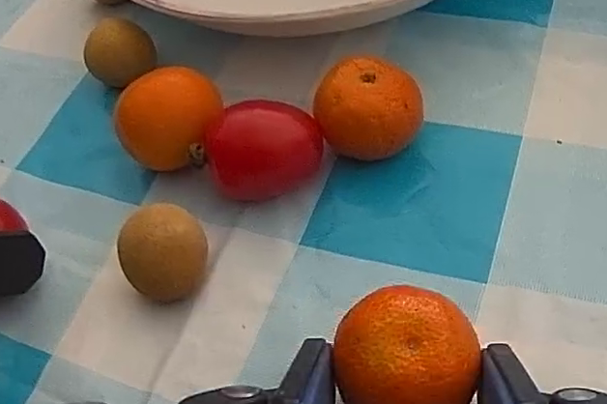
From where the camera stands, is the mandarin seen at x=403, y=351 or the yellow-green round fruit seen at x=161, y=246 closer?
mandarin
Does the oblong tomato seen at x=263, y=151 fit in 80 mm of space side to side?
Yes
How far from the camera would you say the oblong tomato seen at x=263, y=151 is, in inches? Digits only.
8.1
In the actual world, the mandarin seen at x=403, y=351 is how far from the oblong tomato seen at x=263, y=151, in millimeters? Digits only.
94
